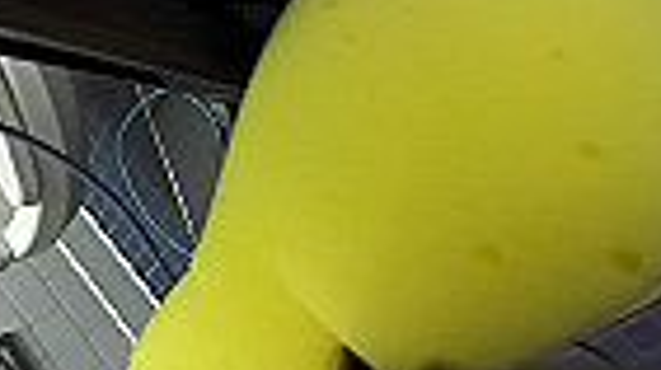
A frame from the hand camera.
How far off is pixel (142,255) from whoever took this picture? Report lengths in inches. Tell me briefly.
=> The camera is 38.1 inches from pixel (142,255).
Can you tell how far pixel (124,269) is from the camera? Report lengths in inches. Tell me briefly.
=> Pixel (124,269) sits about 39.8 inches away.
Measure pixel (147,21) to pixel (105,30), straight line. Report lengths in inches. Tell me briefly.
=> Roughly 0.6 inches in a straight line.
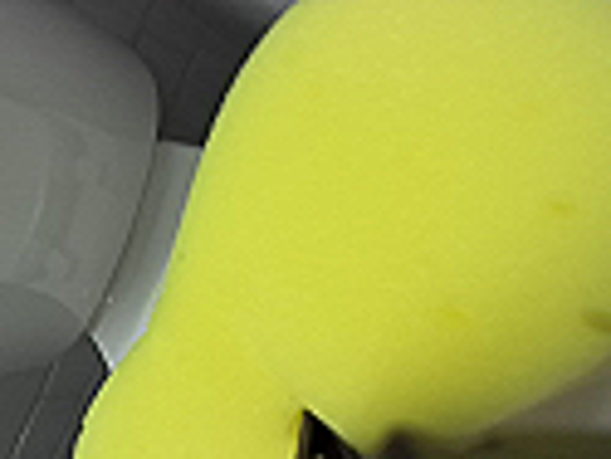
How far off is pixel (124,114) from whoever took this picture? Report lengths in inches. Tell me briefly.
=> The camera is 13.6 inches from pixel (124,114).
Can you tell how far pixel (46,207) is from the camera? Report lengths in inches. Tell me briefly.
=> Pixel (46,207) sits about 12.8 inches away.
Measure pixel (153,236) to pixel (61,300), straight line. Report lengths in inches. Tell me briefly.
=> Roughly 4.1 inches in a straight line.
